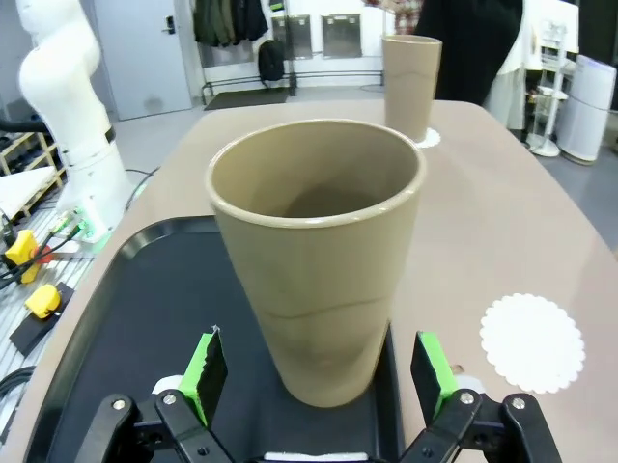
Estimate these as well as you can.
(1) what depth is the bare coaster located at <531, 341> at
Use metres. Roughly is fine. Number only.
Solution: 0.2
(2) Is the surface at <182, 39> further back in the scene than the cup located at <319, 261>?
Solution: Yep.
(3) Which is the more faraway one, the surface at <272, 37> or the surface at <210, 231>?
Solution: surface at <272, 37>
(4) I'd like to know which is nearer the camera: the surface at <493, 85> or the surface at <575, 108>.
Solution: surface at <493, 85>
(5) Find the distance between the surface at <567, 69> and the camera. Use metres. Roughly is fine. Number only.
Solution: 2.0
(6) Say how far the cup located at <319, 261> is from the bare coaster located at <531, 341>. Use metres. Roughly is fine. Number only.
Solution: 0.2
